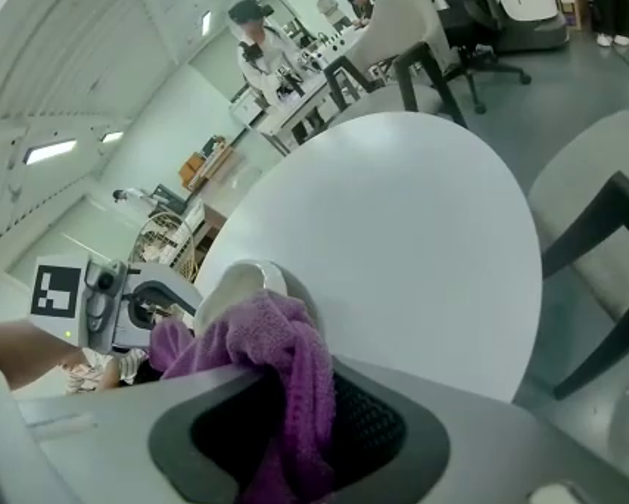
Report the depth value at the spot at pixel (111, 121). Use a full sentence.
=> The distance between the lens and the spot at pixel (111, 121) is 295 centimeters.
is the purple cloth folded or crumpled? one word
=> crumpled
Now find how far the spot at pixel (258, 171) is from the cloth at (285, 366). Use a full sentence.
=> Measured point to point, the cloth at (285, 366) and the spot at pixel (258, 171) are 336 centimeters apart.
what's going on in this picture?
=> a gripper holds a purple cloth by a white bowl-like object on a round white table, with chairs and people working in the room behind.
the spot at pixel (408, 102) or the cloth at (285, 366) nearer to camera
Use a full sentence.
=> Of the spot at pixel (408, 102) and the cloth at (285, 366), the lower depth value goes to the cloth at (285, 366).
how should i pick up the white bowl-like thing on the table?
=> grip it gently by the rim
